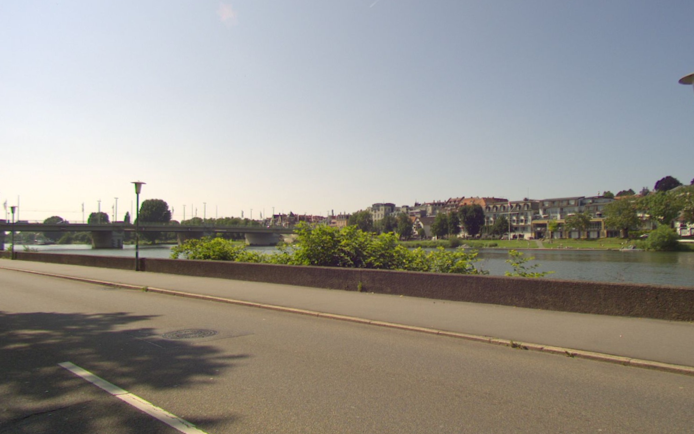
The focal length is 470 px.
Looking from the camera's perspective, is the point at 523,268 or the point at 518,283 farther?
the point at 523,268

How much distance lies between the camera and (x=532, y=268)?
1109cm

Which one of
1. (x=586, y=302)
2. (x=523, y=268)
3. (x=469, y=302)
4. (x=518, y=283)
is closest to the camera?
(x=586, y=302)

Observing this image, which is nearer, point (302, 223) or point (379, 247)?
point (379, 247)

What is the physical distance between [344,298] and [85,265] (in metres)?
20.2

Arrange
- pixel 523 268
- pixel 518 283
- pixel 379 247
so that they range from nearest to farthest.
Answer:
pixel 518 283, pixel 523 268, pixel 379 247

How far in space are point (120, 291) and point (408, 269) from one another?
9.15 m

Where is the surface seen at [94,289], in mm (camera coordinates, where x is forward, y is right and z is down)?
(15922, -8516, 2372)

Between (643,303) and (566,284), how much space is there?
1.27 meters

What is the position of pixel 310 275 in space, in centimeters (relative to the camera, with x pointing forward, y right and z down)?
(1357, -104, 167)

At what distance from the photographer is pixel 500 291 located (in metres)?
9.68

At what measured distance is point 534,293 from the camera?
9181 mm

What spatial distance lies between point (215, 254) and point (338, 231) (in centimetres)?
620

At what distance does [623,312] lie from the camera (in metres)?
8.14

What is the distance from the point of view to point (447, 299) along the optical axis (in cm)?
1051

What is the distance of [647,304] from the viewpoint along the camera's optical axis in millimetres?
7882

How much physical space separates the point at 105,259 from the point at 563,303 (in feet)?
72.9

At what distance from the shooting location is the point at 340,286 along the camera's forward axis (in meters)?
12.7

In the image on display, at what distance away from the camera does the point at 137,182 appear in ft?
70.3

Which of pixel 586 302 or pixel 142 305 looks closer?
pixel 586 302

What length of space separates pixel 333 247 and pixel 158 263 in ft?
32.2

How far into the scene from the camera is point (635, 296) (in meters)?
8.00

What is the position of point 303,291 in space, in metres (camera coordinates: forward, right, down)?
(12.85, -1.20, 2.01)
